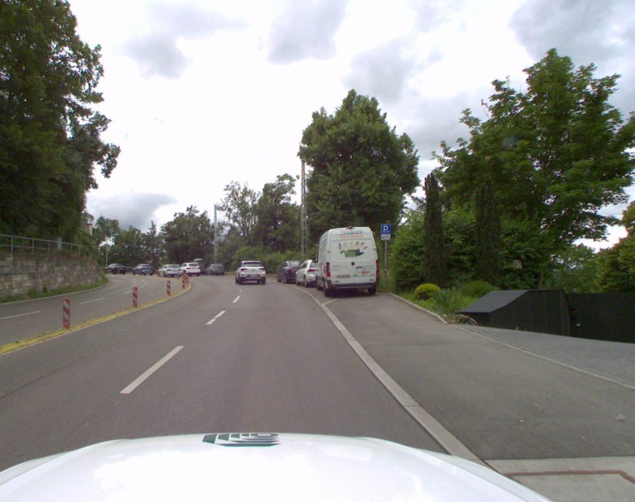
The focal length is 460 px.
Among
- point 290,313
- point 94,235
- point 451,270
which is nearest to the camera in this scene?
point 290,313

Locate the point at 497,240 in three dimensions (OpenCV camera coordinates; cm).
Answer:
(536, -32, 1567)

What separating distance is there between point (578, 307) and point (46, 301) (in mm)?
20367

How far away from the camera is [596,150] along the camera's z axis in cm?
1752

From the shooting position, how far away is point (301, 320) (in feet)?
38.2

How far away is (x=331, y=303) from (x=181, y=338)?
758cm

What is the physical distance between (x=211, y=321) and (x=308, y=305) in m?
4.93

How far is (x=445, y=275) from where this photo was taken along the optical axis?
1570cm

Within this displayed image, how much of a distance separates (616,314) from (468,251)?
202 inches

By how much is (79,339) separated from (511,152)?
17.0m

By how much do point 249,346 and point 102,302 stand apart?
38.9 feet

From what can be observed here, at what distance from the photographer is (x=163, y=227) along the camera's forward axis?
223 feet

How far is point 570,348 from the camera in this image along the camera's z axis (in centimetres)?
834

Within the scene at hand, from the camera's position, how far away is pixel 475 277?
1729cm

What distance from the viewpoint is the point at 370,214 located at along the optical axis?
36219 millimetres

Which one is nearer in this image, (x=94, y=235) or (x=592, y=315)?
(x=592, y=315)

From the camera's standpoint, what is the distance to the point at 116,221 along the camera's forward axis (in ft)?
170

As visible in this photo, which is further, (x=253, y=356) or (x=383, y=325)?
(x=383, y=325)

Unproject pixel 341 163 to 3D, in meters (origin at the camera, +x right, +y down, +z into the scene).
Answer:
(1.43, -6.40, 35.19)

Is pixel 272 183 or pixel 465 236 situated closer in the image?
pixel 465 236

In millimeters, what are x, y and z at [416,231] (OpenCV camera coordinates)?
(3288, -662, 17196)

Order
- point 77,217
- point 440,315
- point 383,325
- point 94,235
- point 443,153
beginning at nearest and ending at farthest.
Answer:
1. point 383,325
2. point 440,315
3. point 443,153
4. point 77,217
5. point 94,235

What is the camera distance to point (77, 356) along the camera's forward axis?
6.71 meters
